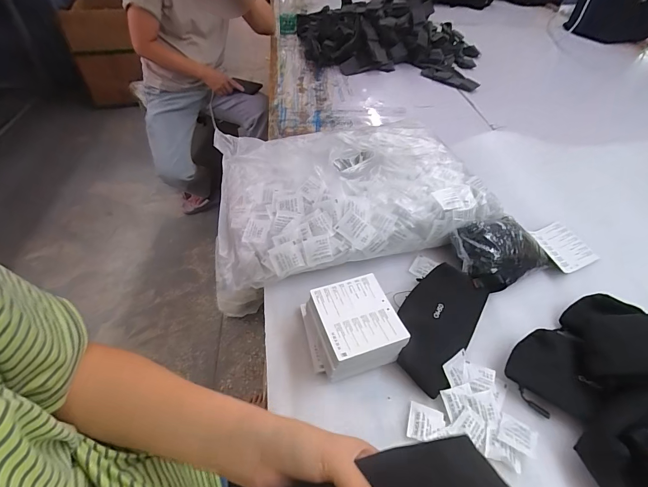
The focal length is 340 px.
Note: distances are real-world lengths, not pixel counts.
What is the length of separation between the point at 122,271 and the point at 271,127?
1.05m

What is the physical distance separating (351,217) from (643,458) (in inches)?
15.94

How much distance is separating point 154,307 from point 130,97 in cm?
174.9

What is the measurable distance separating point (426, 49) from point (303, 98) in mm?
535

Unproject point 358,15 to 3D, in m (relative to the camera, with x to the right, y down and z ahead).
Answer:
(0.125, -0.823, 1.214)

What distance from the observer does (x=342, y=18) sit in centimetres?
108.8

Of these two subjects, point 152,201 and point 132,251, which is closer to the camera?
point 132,251

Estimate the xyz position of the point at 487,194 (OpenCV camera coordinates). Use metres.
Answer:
(0.267, -0.080, 0.548)

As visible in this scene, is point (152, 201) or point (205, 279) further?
point (152, 201)

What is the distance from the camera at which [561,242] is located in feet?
1.94

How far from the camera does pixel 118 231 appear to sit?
1.73 m

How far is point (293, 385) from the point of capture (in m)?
0.41

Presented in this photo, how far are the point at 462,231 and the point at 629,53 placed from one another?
5.879ft

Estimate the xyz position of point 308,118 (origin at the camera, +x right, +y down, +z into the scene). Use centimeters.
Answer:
(-4.2, -33.8, 90.9)

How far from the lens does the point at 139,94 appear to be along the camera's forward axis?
5.048 ft

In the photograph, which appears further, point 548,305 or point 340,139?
point 340,139

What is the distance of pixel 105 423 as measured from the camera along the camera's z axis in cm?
28.4

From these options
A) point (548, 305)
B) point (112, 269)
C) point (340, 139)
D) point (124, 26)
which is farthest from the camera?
point (124, 26)

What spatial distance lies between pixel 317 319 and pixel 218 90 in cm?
125.1

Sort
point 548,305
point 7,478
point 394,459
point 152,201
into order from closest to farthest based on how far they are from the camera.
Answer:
point 7,478 < point 394,459 < point 548,305 < point 152,201

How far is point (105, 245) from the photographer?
1600 mm

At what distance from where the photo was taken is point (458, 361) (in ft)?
1.37

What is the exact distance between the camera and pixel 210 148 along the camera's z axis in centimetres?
172.7
